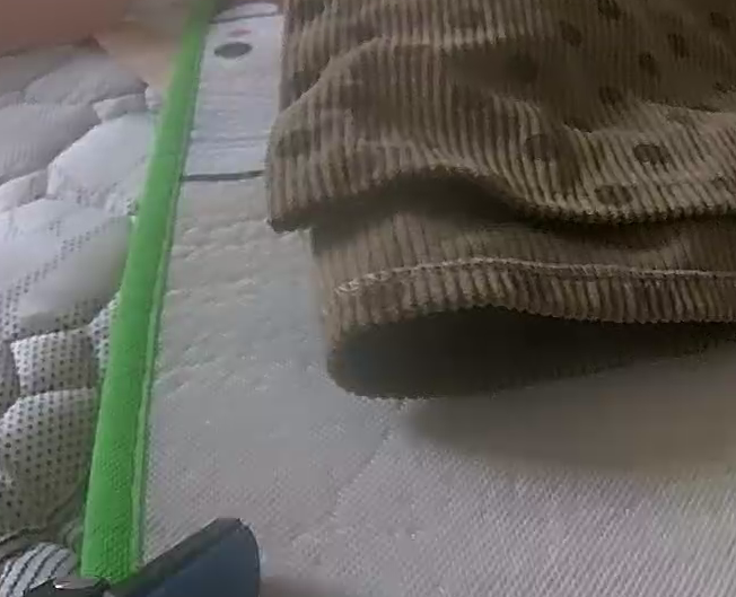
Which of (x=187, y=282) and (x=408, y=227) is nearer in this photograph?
(x=408, y=227)

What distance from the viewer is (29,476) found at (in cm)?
19.0

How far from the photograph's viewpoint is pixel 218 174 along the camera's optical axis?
27.7 centimetres

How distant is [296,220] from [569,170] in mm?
68

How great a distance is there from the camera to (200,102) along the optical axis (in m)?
0.326

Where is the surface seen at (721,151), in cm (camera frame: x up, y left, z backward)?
(4.1, -9.4, -21.1)

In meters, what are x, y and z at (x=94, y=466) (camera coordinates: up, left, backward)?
(-0.036, 0.061, -0.178)

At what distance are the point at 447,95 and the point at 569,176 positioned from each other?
3.8cm

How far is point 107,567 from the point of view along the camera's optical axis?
0.507ft

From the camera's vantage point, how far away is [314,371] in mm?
200

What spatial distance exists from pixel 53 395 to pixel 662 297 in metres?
0.151

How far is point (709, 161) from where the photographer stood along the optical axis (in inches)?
8.16

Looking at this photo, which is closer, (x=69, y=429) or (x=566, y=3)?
(x=69, y=429)

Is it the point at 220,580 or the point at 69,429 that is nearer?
the point at 220,580

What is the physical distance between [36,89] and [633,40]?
26.9cm

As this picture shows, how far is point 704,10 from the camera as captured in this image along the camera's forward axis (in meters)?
0.288

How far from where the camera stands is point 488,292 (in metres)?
0.169

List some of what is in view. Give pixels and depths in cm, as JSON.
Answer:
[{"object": "brown dotted corduroy garment", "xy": [595, 149], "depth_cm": 21.2}, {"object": "printed mat", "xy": [640, 544], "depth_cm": 15.5}]
